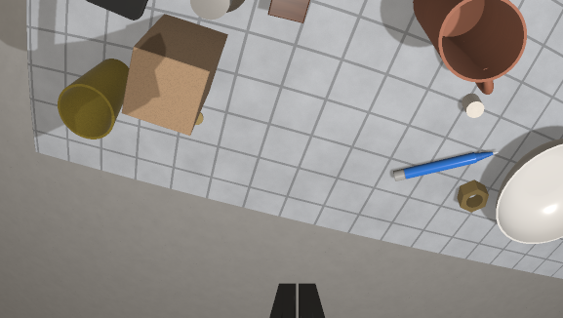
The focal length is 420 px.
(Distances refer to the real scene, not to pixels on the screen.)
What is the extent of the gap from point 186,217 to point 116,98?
143.3cm

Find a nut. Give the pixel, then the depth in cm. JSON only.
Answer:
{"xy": [474, 200], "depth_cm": 55.6}

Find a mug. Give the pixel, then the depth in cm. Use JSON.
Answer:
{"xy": [472, 28], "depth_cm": 41.0}

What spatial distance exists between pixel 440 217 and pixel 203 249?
1508mm

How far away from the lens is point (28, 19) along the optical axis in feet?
1.436

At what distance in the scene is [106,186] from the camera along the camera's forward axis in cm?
172.9

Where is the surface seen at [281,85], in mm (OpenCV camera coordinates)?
(0, -84, 480)

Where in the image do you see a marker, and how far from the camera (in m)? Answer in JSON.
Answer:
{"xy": [440, 165], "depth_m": 0.517}

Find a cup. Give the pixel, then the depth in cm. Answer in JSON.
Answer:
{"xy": [90, 104], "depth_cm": 46.5}

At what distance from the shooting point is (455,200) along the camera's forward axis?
0.569 metres

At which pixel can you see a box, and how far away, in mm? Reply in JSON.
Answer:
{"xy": [173, 73], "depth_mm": 374}

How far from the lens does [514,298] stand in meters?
2.067

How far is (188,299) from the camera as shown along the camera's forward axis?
2218 millimetres

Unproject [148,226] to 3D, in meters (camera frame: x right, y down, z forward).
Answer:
(-0.611, 0.307, 1.865)

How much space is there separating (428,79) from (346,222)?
24.9 cm

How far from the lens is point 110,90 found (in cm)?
42.0

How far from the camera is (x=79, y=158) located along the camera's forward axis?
1.864ft

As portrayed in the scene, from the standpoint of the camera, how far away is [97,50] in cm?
46.3

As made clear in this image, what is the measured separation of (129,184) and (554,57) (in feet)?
5.343

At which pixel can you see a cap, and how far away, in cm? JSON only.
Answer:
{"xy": [472, 105], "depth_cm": 45.3}
